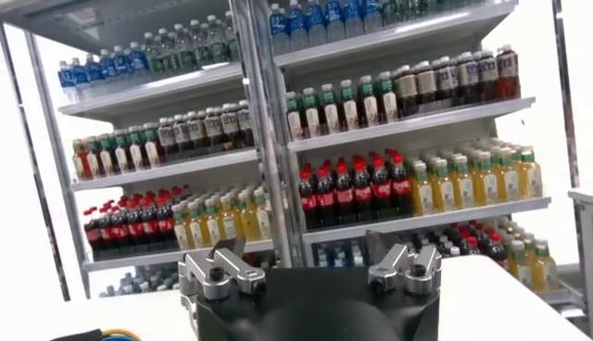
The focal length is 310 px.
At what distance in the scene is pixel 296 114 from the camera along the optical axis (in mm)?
1186

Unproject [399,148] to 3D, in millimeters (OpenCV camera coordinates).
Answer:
(469, -119, 1441)

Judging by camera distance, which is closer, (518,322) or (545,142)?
(518,322)

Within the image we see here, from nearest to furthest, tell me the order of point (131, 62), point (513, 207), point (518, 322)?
point (518, 322)
point (513, 207)
point (131, 62)

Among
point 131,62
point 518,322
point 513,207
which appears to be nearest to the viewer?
point 518,322

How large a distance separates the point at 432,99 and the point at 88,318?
47.62 inches

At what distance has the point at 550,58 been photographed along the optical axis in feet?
4.429

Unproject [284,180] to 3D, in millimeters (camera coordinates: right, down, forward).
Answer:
(-55, 22, 1137)

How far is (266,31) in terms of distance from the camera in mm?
1166

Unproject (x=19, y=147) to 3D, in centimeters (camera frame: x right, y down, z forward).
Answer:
(-192.4, -18.1, 209.5)

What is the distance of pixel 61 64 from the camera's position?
135.7 centimetres

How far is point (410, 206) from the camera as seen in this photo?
1.156 m

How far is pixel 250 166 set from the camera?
1526 mm

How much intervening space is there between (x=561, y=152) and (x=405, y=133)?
27.84 inches

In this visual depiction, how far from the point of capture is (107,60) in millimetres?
1323

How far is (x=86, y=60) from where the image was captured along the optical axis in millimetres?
1341

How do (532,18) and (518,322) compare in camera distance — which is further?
(532,18)

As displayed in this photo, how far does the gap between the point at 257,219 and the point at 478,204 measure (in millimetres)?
828

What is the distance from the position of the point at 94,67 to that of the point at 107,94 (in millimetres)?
128

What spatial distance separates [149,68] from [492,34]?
1.521 metres

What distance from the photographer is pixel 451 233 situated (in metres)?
1.246

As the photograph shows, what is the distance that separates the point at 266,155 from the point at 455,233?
814mm

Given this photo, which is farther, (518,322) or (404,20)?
(404,20)
